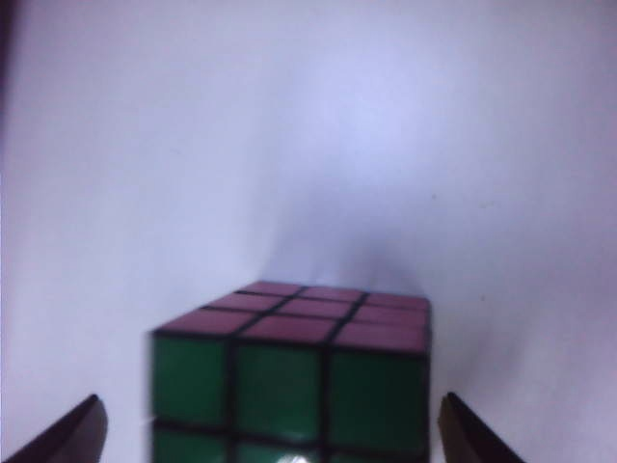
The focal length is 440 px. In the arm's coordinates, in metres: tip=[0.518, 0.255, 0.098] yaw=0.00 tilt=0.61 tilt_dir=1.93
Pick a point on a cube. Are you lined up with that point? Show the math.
Cube: pixel (281, 371)
Where the gripper would land, going straight down: (273, 400)
Offset right in the picture: about 0.004 m
Offset up in the picture: about 0.009 m
Picture right, in the arm's axes = (cos(yaw), sin(yaw)) = (cos(0.00), sin(0.00)) = (1.000, 0.000)
Picture up, in the arm's axes = (-sin(yaw), cos(yaw)) = (0.000, 1.000)
Move = offset right * picture right + offset up * picture up = 0.004 * (1.000, 0.000) + 0.009 * (0.000, 1.000) = (0.004, 0.009) m
Target = tip + move = (0.518, 0.255) + (0.004, 0.009) = (0.522, 0.264) m
Length of the move = sqrt(0.004^2 + 0.009^2) = 0.010 m
Lined up (within 0.02 m)? 0.010 < 0.02, so yes
